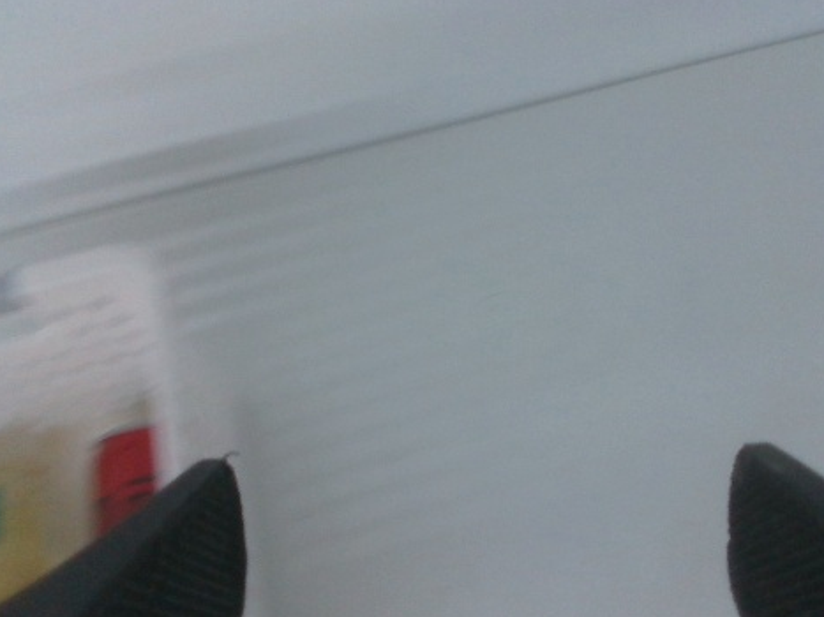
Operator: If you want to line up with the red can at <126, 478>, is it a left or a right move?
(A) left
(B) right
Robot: A
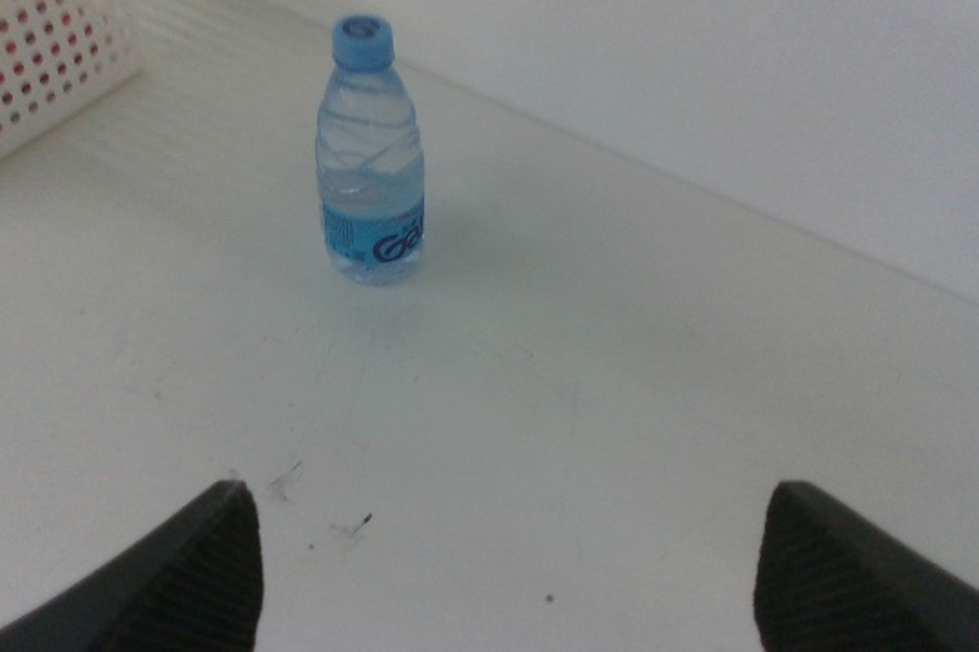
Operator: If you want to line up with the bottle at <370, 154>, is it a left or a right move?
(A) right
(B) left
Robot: B
